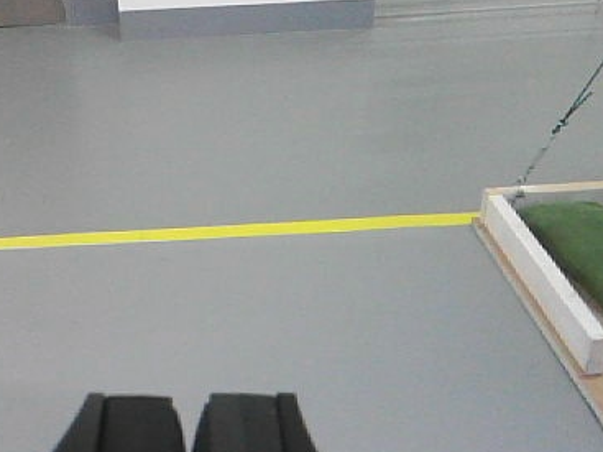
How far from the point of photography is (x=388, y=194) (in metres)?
2.057

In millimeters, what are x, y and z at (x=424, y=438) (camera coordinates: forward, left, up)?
(1350, -196, -344)

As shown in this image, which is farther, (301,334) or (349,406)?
(301,334)

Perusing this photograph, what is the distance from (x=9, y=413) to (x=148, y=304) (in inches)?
14.91

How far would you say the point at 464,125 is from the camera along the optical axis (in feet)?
7.915

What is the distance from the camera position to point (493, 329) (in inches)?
62.89

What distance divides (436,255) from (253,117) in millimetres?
871

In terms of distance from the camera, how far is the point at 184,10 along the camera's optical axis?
10.009ft

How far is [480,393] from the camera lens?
1445mm

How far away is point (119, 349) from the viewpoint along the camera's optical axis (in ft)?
4.987

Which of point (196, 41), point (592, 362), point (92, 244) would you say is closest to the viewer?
point (592, 362)

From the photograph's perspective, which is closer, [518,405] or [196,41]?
[518,405]

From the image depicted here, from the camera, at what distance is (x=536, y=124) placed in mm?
2415

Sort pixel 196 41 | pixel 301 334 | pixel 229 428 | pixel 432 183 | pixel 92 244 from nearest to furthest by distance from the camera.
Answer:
pixel 229 428
pixel 301 334
pixel 92 244
pixel 432 183
pixel 196 41

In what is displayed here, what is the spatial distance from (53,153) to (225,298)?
2.867 ft

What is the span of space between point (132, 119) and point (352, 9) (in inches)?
43.12

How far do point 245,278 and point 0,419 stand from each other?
1.942 ft

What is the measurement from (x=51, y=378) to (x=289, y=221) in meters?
0.716

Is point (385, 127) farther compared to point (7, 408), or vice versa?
point (385, 127)

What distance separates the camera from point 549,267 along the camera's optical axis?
1618 millimetres

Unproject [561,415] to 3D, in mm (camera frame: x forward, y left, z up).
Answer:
(1407, -422, -312)

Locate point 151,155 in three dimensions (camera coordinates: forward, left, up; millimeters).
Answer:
(2236, 416, 198)

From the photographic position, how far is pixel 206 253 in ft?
5.934
